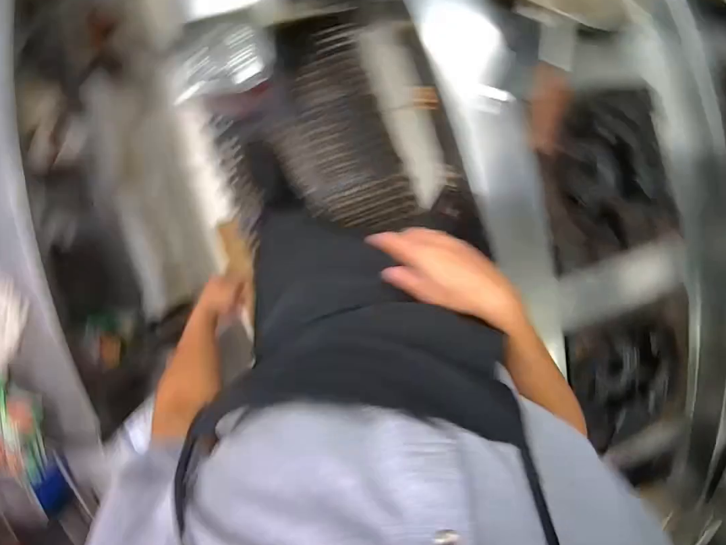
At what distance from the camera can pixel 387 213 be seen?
1.316 meters

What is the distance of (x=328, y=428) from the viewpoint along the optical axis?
24.2 cm

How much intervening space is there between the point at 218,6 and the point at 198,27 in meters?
0.600

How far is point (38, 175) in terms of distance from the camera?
0.674 m

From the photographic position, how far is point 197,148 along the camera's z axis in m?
1.282

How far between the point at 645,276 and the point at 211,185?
4.079 feet

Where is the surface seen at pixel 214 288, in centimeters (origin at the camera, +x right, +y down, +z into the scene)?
(-23.8, 2.6, 63.7)

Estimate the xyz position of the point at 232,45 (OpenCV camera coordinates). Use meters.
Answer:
(-0.331, -0.586, 0.916)

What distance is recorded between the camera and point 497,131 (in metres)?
0.577

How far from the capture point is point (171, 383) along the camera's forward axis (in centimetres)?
41.0

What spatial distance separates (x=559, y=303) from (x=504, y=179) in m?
0.229

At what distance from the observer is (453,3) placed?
54.8cm

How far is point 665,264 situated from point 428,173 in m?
0.727

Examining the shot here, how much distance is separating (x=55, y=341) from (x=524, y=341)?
2.172ft

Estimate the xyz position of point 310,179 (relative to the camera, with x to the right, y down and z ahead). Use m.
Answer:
(-0.169, -0.303, 1.320)

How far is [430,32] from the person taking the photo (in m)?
0.557

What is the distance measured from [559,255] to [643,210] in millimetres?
193

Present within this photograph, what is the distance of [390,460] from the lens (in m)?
0.217
